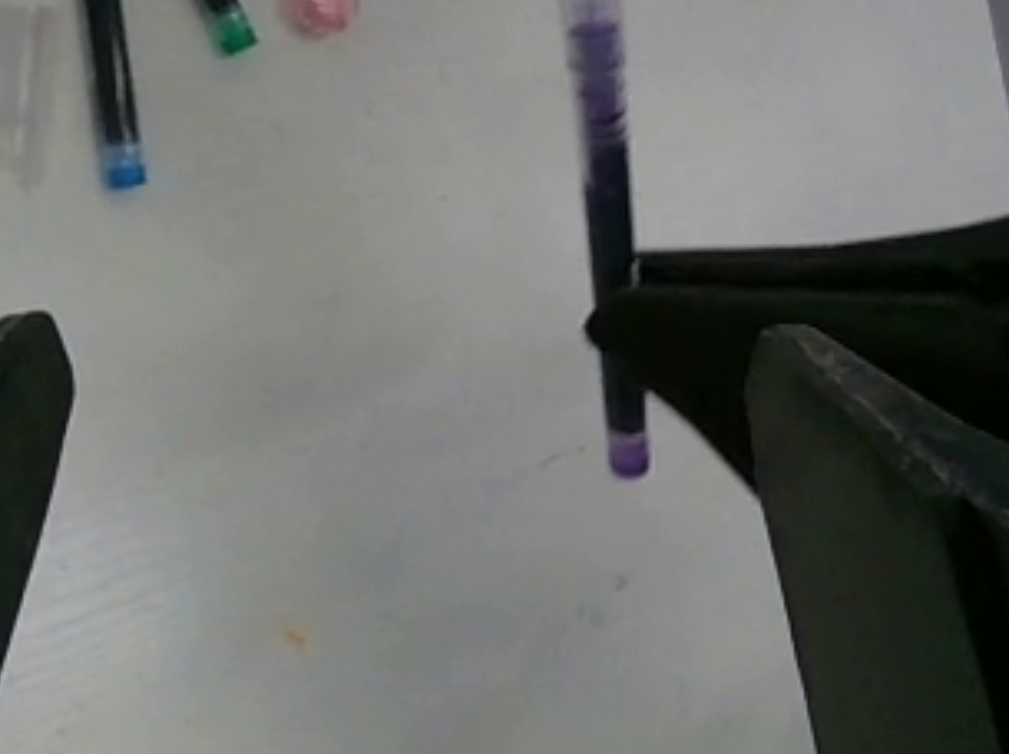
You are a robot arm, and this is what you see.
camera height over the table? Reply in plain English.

The camera is 310 millimetres above the table.

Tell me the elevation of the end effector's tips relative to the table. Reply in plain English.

The tool tip's height over the table is 191 millimetres.

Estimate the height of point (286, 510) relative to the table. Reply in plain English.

Measured up from the table, point (286, 510) is at 0 millimetres.

